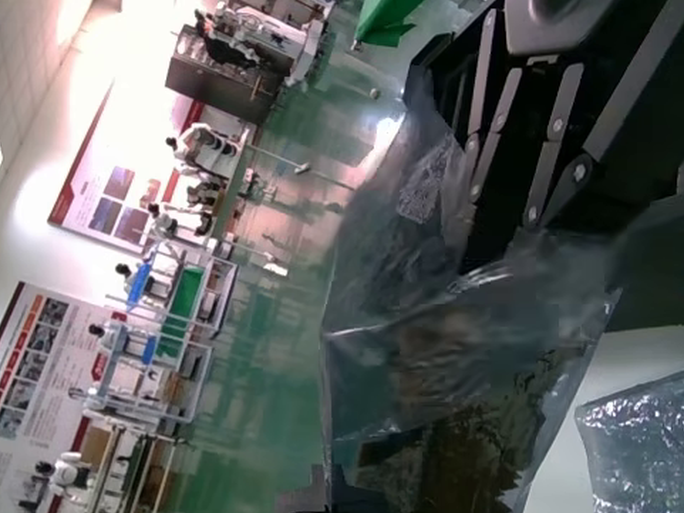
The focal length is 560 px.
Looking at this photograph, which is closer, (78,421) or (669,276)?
(669,276)

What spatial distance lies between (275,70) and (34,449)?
5282 millimetres

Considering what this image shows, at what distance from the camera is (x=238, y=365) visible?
509.5cm

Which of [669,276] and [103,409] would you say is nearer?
[669,276]

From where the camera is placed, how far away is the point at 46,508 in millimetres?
5896

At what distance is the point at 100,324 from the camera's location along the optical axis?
6.553 m

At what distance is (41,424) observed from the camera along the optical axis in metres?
6.094

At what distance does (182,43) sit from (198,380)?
4.145 m

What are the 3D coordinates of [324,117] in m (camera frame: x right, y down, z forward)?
(-0.167, -1.318, 5.351)

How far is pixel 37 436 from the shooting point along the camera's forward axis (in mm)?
6044

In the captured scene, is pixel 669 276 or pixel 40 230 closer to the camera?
pixel 669 276

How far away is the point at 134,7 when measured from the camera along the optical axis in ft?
24.766

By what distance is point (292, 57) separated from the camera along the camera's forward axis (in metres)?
6.205

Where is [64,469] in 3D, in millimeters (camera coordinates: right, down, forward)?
(-3001, 2310, 5740)

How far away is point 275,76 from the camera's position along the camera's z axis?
697.8 cm

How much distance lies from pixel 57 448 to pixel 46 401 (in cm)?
55.4

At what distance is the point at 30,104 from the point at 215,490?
5256 mm
